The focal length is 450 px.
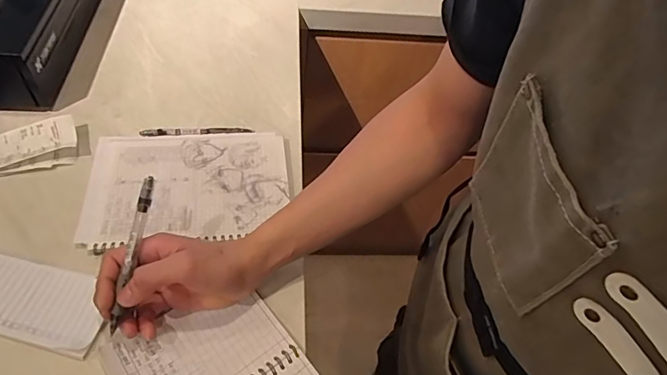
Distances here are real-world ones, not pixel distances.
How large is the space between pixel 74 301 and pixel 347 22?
61.3 cm

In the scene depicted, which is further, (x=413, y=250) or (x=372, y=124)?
(x=413, y=250)

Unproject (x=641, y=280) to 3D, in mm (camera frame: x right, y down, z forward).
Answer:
(148, 45, 221)

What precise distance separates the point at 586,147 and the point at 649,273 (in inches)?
2.60

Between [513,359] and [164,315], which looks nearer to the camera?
[513,359]

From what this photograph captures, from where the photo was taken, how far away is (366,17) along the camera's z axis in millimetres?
804

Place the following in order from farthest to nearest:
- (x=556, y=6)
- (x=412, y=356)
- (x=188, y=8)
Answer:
(x=188, y=8) > (x=412, y=356) > (x=556, y=6)

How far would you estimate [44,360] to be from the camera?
1.289 ft

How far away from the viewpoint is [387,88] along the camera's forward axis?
3.095 feet

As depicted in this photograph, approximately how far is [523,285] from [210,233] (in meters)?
0.31

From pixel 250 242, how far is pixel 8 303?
0.767 feet

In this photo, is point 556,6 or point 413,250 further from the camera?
point 413,250

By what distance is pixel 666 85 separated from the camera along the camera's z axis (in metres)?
0.18

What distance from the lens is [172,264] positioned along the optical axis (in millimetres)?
374

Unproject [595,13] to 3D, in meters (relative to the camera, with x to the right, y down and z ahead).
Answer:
(0.124, -0.083, 0.217)

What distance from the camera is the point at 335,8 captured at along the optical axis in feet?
2.59

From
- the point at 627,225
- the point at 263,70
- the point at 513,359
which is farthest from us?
the point at 263,70

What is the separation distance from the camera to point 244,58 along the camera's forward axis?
670 millimetres

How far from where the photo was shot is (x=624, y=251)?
22.0 centimetres

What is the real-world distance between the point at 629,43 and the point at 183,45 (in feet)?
2.02

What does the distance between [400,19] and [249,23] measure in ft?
0.90

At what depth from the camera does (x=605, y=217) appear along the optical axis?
223 mm

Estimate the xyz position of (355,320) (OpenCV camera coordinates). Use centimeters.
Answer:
(6.6, 40.9, 139.7)
